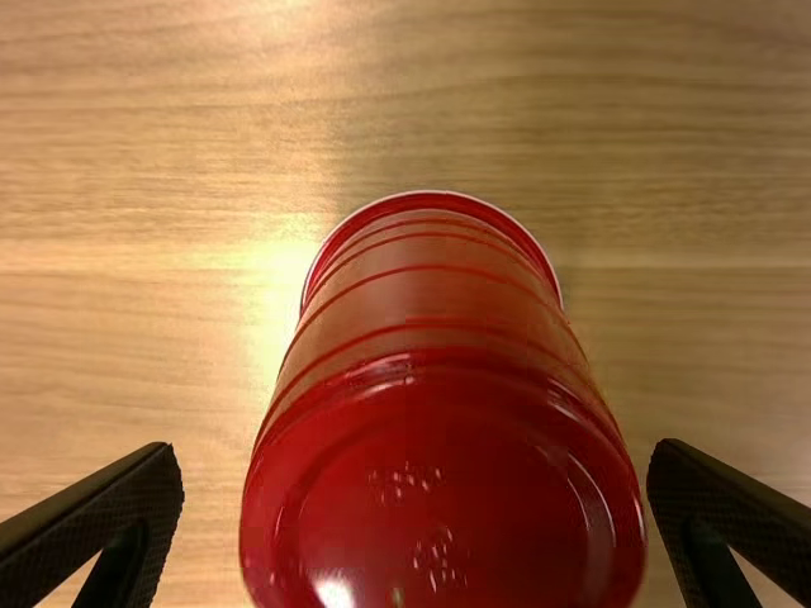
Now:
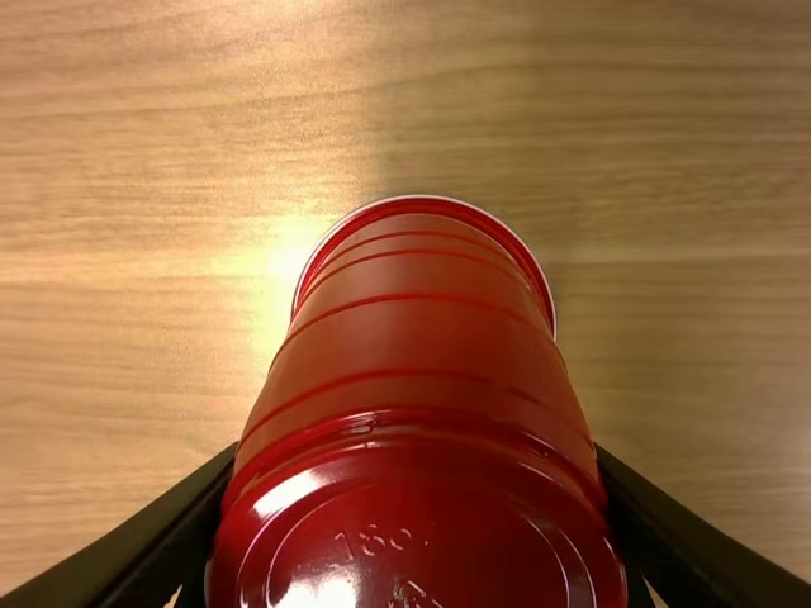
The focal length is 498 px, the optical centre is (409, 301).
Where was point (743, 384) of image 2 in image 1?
[758, 390]
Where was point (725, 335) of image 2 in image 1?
[742, 341]
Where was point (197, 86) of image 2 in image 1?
[244, 86]
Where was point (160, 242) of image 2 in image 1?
[198, 235]
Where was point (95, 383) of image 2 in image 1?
[124, 372]
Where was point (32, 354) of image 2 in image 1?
[64, 341]
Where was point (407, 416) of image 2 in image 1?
moved
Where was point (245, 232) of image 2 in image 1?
[281, 228]
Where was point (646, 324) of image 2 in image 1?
[666, 329]
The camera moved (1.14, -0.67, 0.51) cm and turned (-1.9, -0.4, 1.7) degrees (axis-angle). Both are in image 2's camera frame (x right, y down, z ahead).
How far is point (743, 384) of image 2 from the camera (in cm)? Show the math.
In image 1: (758, 390)
Lens distortion: small
Without the rotation = (758, 390) rotated by (1.9, 0.4, -1.7) degrees = (764, 363)
Disparity in x = 764 - 743 = 21 px
Pixels from centre = 764 - 409 = 355 px
Depth = (focal length * move right - pixels from centre * move ahead) / disparity = (498 * 1.14 - 355 * 0.51) / 21 = (567.72 - 181.05) / 21 = 386.67 / 21 = 18.4 cm
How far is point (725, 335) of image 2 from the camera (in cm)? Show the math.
In image 1: (742, 341)
Lens distortion: small
Without the rotation = (742, 341) rotated by (1.9, 0.4, -1.7) degrees = (747, 315)
Disparity in x = 747 - 725 = 22 px
Pixels from centre = 747 - 409 = 338 px
Depth = (focal length * move right - pixels from centre * move ahead) / disparity = (498 * 1.14 - 338 * 0.51) / 22 = (567.72 - 172.38) / 22 = 395.34 / 22 = 18.0 cm
